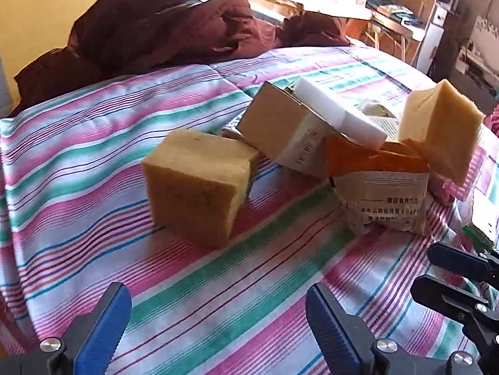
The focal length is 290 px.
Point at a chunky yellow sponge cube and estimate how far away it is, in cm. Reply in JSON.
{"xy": [195, 173], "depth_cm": 18.7}
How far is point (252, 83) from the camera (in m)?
0.397
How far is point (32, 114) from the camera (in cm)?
32.7
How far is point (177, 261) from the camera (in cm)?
21.0
